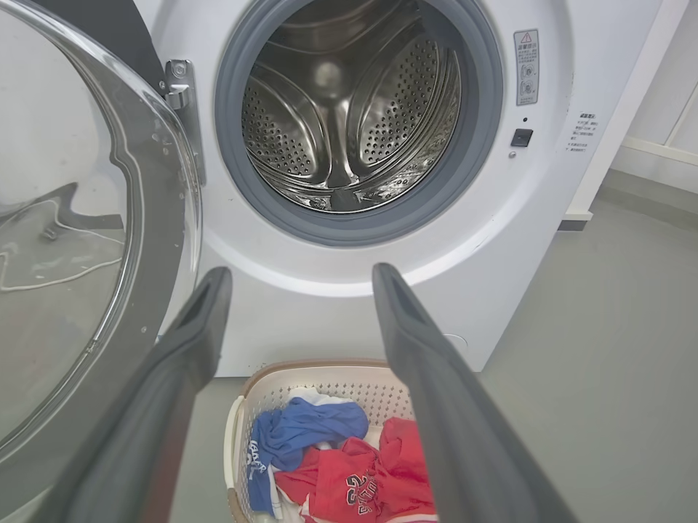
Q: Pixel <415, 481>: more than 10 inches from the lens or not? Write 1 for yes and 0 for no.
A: 1
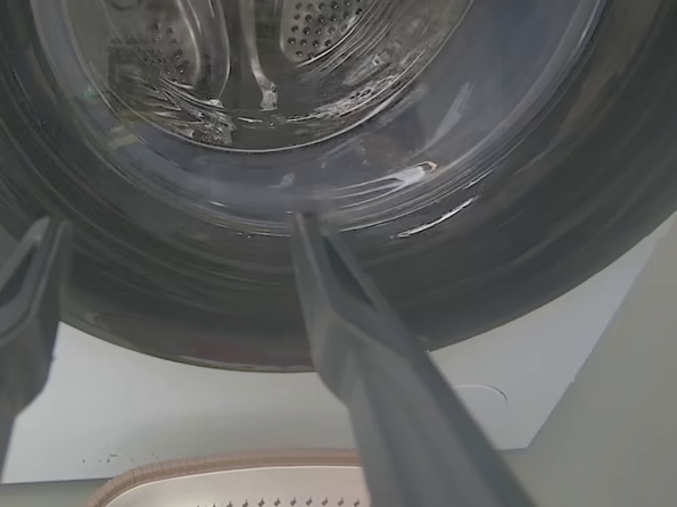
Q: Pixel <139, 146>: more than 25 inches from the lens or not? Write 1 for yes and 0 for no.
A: 0
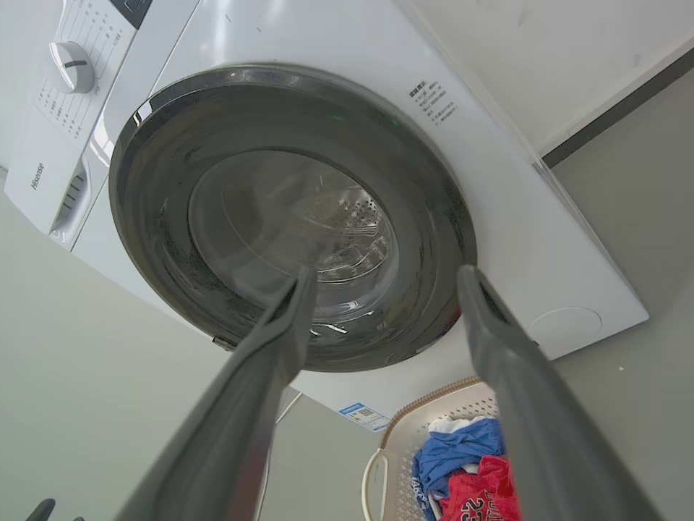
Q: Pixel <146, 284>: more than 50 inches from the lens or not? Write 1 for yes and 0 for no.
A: 0
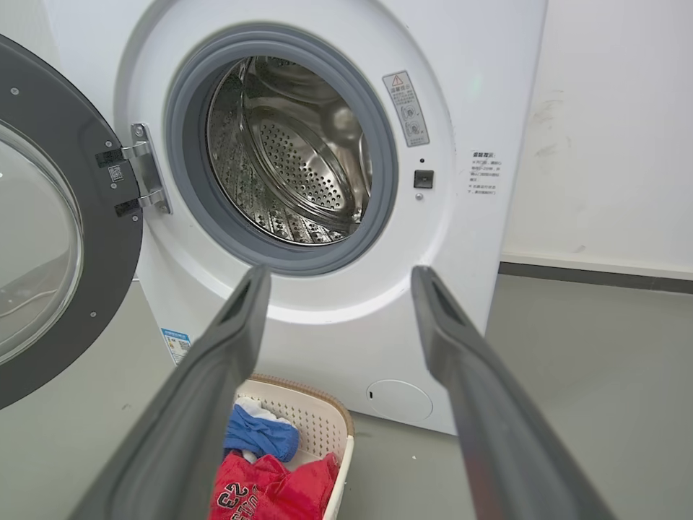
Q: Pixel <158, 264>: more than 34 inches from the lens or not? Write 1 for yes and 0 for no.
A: 0
